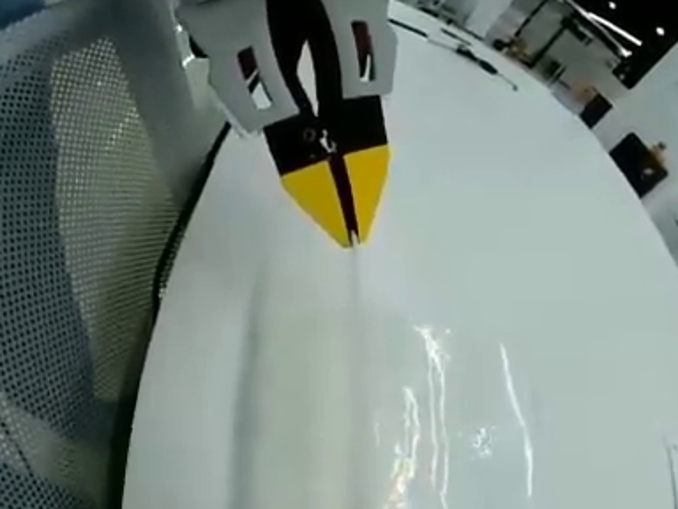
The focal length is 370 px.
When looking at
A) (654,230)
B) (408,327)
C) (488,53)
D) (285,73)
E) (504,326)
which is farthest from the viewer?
(488,53)

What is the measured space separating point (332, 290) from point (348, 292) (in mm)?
11

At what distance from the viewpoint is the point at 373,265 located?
10.86 inches

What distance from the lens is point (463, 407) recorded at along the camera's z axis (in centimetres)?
22.6

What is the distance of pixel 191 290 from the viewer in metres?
0.212

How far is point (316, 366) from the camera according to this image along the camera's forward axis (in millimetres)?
209

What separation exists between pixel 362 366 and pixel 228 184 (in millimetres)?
170

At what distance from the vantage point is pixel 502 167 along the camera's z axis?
50.3cm

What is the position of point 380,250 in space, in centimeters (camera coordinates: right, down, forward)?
(3.2, -0.4, 28.9)

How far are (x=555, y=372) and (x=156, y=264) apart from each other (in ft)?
1.099

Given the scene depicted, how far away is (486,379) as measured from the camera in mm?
249

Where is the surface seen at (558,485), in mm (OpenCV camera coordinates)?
(173, 170, 210)

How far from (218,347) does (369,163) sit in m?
0.126

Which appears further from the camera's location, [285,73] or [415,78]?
[415,78]

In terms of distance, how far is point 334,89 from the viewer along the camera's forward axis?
15.4cm

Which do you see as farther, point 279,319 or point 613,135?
point 613,135

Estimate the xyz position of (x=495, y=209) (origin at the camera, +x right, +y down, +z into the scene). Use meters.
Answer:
(0.180, -0.059, 0.409)

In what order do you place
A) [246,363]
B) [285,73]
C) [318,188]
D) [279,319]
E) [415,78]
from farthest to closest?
[415,78]
[279,319]
[246,363]
[318,188]
[285,73]

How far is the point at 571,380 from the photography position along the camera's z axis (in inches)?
11.22

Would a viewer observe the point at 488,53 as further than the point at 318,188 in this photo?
Yes

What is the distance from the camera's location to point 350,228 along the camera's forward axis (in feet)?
0.599

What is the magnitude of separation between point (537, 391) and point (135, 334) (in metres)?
0.302

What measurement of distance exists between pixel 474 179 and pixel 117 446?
1.451ft
